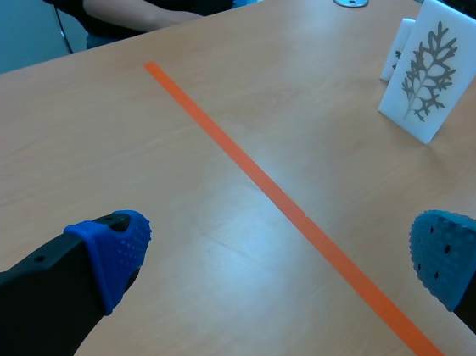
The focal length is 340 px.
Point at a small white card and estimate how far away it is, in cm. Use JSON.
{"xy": [450, 46], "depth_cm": 36.7}
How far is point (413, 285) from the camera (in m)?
0.323
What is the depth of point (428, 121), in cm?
43.0
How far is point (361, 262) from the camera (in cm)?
33.7
